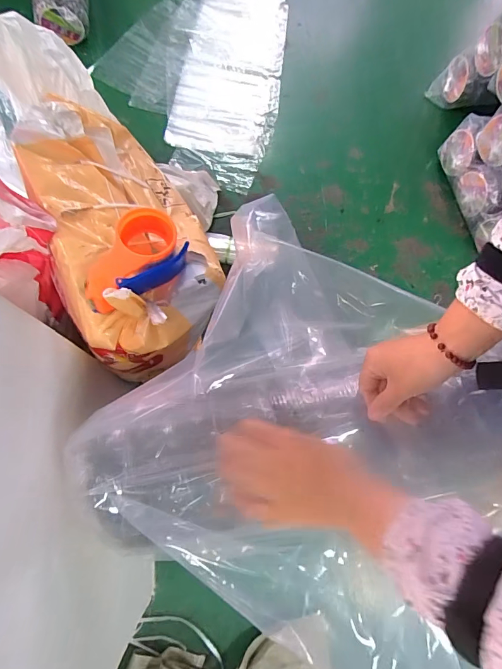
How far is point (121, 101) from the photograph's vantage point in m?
1.532

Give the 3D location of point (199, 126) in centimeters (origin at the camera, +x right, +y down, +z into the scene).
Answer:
(-19.5, -79.3, 147.2)

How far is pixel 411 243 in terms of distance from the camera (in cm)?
137.6

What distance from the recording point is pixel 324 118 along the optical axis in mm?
1550

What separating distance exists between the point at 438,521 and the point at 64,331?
939 mm

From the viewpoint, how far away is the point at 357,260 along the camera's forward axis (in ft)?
4.476

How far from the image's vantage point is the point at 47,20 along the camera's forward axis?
1.484m

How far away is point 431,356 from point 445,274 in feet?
3.741

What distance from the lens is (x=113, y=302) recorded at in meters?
0.486

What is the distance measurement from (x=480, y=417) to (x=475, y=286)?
18.7 cm

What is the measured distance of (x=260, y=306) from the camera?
1.640ft

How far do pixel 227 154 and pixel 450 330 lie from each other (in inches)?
51.10

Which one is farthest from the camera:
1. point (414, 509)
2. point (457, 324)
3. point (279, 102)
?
point (279, 102)

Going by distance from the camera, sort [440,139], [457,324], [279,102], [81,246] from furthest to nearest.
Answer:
[440,139], [279,102], [81,246], [457,324]

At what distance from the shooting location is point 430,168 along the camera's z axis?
58.22 inches

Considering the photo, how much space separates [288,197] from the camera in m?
1.372

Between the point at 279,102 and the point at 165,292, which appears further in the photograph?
the point at 279,102

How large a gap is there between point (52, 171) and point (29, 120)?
7.7cm

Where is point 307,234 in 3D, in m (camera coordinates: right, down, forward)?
(0.196, -0.344, 1.338)

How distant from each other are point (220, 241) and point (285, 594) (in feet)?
3.459

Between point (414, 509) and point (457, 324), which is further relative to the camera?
point (457, 324)

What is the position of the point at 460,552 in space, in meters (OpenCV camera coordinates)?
(0.135, 0.140, 0.251)
